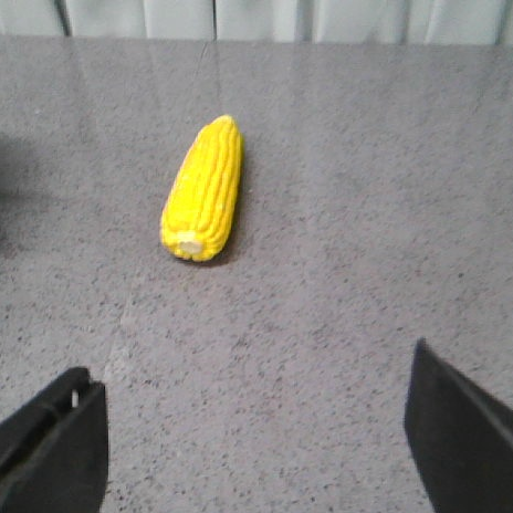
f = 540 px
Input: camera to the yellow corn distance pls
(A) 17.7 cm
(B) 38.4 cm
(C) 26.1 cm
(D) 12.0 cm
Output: B
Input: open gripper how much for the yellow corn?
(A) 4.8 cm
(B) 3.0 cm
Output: A
